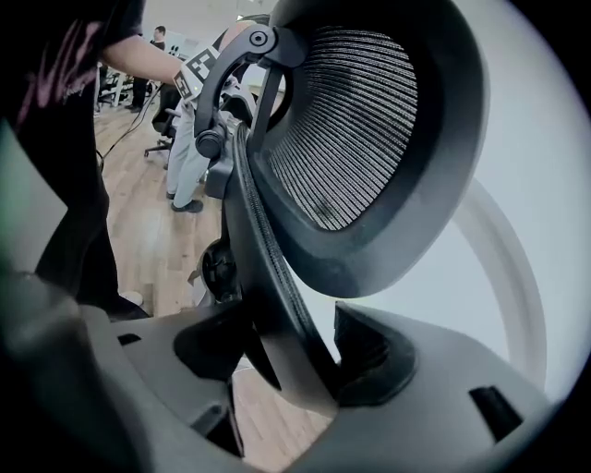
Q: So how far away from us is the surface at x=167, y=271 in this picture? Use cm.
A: 75.6 centimetres.
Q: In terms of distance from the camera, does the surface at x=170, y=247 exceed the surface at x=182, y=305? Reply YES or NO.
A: YES
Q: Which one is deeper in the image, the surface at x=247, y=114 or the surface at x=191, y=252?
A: It would be the surface at x=191, y=252.
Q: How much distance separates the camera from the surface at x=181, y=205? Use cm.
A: About 102.5 centimetres from the camera.
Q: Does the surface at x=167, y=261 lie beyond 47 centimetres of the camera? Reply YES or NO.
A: YES
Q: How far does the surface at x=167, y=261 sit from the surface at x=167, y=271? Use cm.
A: I get 7.0 centimetres.
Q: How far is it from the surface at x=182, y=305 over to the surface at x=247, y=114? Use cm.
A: Somewhere around 107.8 centimetres.
